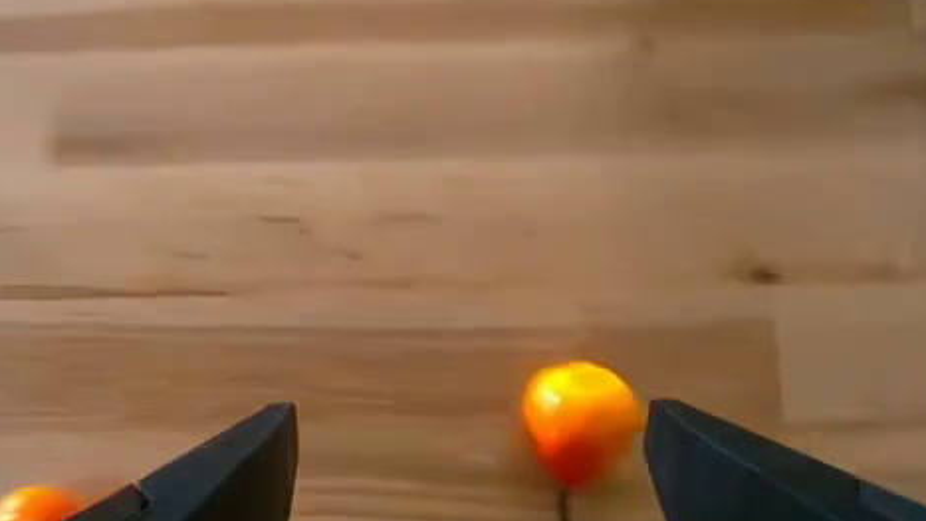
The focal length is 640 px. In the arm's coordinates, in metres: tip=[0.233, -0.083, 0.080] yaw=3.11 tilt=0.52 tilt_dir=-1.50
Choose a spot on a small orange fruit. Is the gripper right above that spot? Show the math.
Small orange fruit: pixel (34, 508)
Spot straight below the gripper: (474, 417)
Gap right in the image ≈ -0.125 m
Gap up in the image ≈ -0.027 m
Image right, in the arm's axes = (cos(yaw), sin(yaw)) = (cos(3.11), sin(3.11)) = (-1.000, 0.032)
Image up, in the arm's axes = (-sin(yaw), cos(yaw)) = (-0.032, -1.000)
Move = gap right * image right + gap up * image up = -0.125 * (-1.000, 0.032) + (-0.027) * (-0.032, -1.000) = (0.126, 0.023) m
Target = tip + move = (0.233, -0.083) + (0.126, 0.023) = (0.359, -0.060) m
Distance to move = sqrt(0.126^2 + 0.023^2) = 0.128 m
Lined up (within 0.02 m)? 0.128 >= 0.02, so no
